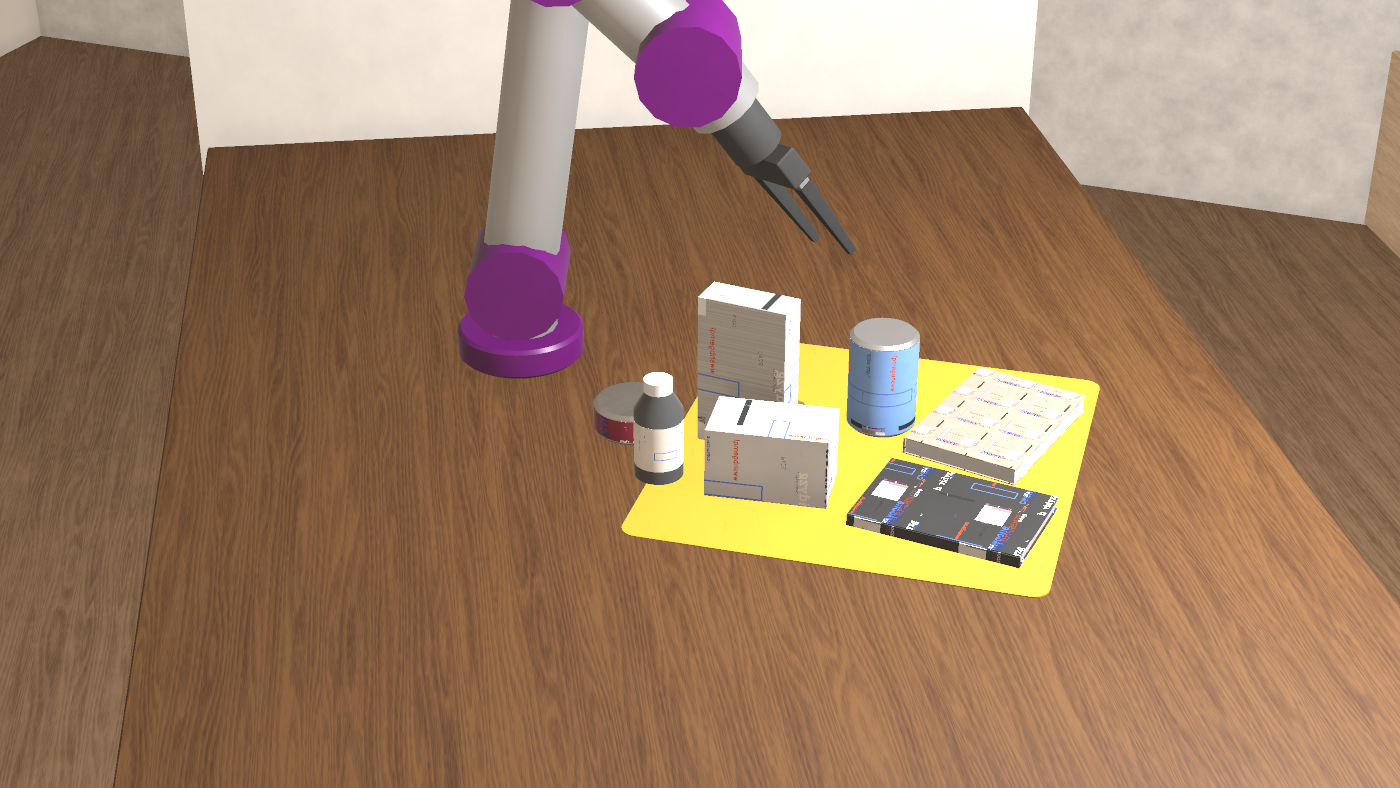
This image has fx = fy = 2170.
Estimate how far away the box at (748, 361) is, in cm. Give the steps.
Real size: about 10.6 cm
Edges: (698, 361), (798, 361)
Size in pixels = 798 - 698 = 100 px
Distance = focal length * real size / size in pixels = 2170 * 10.6 / 100 = 230.0 cm
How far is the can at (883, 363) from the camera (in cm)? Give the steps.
Real size: about 12.5 cm
Edges: (880, 436), (885, 318)
Size in pixels = sqrt((885 - 880)^2 + (436 - 318)^2) = 118 px
Distance = focal length * real size / size in pixels = 2170 * 12.5 / 118 = 229.9 cm
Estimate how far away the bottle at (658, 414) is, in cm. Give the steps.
Real size: about 11.8 cm
Edges: (658, 372), (658, 484)
Size in pixels = 484 - 372 = 112 px
Distance = focal length * real size / size in pixels = 2170 * 11.8 / 112 = 228.6 cm
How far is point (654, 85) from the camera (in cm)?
221.3
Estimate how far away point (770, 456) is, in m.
2.170
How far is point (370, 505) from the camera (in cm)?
219.3
